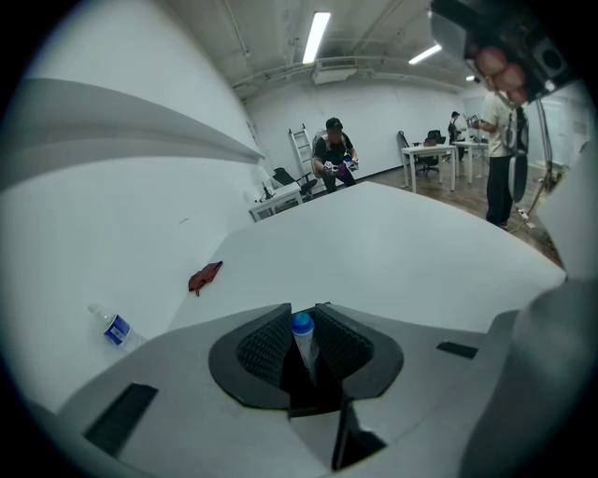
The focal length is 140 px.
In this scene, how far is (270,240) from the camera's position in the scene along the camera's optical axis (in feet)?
1.887

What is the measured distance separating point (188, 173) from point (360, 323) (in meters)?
0.932

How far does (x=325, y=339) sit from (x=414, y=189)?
2.660 metres

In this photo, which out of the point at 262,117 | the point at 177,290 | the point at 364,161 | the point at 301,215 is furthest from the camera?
the point at 364,161

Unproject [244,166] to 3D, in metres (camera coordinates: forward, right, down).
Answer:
(1.753, -0.783, -0.986)

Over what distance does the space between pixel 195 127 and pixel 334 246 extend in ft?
3.170

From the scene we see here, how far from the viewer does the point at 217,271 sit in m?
0.499

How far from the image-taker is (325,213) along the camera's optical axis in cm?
61.0

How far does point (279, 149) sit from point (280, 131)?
0.495 meters

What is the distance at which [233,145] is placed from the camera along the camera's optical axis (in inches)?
48.66

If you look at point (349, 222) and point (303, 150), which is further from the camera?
point (303, 150)

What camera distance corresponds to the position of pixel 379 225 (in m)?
0.390

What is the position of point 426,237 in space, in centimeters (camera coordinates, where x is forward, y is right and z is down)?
(27.4, 30.3, 0.0)

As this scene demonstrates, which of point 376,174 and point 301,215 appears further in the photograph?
point 376,174

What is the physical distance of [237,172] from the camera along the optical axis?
141.3 cm

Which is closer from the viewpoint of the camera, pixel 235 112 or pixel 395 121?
pixel 235 112

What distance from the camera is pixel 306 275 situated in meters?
0.330

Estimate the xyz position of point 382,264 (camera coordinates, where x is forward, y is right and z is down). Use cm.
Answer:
(27.1, 17.2, 5.7)

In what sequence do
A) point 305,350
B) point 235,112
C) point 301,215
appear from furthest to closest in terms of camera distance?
point 235,112, point 301,215, point 305,350

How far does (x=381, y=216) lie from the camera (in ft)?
1.398

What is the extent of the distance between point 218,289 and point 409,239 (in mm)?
565

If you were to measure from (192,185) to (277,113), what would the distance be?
12.066 ft

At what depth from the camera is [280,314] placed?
94 millimetres
